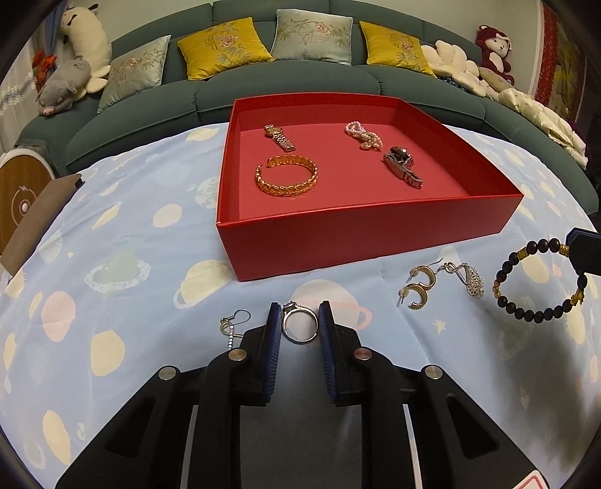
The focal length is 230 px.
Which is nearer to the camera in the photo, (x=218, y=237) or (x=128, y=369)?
(x=128, y=369)

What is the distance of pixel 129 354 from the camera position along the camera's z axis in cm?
10.4

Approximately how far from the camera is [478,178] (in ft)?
0.590

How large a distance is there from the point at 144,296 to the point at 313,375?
12.0 cm

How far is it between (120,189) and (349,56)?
48.86 inches

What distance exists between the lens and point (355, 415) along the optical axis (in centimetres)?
9.2

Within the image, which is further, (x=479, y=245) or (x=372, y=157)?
(x=372, y=157)

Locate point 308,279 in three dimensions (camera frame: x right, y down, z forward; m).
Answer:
(0.004, 0.016, 0.141)

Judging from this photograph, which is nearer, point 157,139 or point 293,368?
point 293,368

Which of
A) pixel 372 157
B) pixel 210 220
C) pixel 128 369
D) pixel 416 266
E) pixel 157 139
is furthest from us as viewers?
pixel 157 139

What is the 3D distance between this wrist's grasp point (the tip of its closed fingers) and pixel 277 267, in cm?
3.0

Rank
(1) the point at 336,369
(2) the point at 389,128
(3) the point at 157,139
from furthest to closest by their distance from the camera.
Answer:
(3) the point at 157,139 → (2) the point at 389,128 → (1) the point at 336,369

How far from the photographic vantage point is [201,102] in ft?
2.103

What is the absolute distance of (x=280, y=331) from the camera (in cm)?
11.2

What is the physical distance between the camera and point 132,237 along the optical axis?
0.536ft

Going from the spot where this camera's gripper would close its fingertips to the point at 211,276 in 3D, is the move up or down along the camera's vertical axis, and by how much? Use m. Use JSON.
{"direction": "up", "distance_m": 0.020}

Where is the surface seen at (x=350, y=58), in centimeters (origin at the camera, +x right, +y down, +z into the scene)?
(25.3, -100.5, 87.4)

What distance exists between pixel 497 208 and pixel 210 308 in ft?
0.712

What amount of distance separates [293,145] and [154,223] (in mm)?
166

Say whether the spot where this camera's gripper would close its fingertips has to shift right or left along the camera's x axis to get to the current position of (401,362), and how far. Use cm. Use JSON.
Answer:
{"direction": "right", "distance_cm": 5.4}

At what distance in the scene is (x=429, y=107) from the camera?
751 millimetres

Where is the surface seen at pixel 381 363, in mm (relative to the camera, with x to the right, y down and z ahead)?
(28, 38, 72)

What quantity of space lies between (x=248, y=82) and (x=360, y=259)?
82.7cm

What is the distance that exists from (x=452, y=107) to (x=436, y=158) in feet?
3.047

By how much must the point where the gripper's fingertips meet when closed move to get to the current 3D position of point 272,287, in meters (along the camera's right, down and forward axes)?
(-0.017, -0.014, 0.006)

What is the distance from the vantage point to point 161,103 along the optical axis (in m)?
0.611

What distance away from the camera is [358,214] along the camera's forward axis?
0.110 metres
